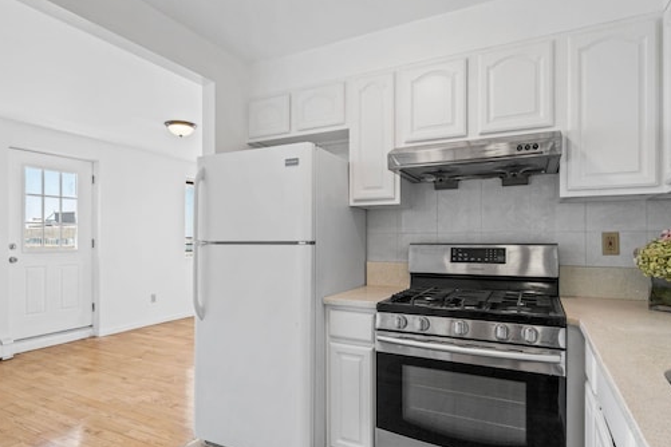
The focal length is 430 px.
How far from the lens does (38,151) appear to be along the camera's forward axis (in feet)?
14.7

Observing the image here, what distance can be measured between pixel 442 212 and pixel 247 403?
156 centimetres

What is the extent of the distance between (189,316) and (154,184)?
202 centimetres

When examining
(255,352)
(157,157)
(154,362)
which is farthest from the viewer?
(157,157)

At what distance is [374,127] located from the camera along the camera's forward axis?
2.49 m

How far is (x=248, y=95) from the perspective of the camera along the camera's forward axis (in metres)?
2.98

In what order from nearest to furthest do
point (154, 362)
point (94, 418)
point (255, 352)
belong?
1. point (255, 352)
2. point (94, 418)
3. point (154, 362)

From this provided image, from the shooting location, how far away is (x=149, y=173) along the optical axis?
5704mm

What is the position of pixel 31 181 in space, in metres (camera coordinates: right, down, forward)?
(-3.23, -0.44, 4.46)

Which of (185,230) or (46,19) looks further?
(185,230)

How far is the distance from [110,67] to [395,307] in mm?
2658

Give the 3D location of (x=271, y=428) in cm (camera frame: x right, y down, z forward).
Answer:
(-33, 104, 210)

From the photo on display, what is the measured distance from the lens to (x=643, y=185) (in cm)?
195

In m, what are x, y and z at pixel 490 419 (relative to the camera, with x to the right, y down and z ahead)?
(0.64, 0.81, 1.73)

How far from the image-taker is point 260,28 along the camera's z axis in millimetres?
2549

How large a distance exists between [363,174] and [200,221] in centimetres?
96

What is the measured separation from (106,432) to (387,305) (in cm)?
199

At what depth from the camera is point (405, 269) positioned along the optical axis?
2672mm

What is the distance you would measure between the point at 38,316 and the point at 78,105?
7.63 feet

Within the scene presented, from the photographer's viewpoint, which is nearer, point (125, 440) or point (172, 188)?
point (125, 440)

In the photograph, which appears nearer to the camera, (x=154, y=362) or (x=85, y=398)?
(x=85, y=398)

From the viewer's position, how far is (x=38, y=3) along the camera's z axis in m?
1.79

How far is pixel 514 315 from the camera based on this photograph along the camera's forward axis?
1.69m
